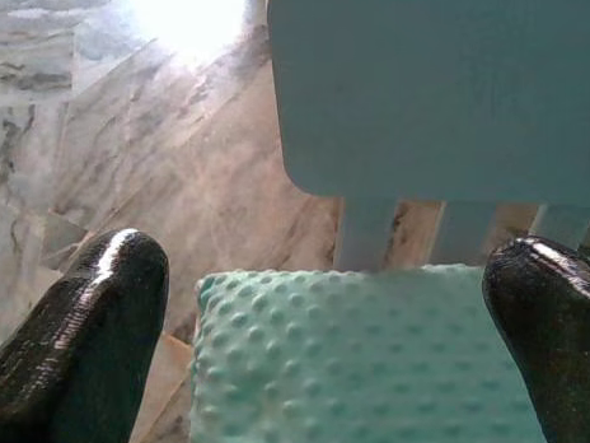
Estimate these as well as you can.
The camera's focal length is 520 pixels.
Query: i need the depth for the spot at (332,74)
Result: 14in
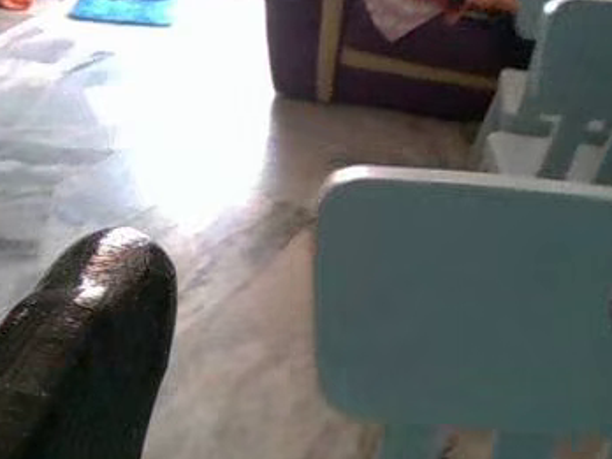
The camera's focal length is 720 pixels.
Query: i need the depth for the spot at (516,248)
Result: 19in
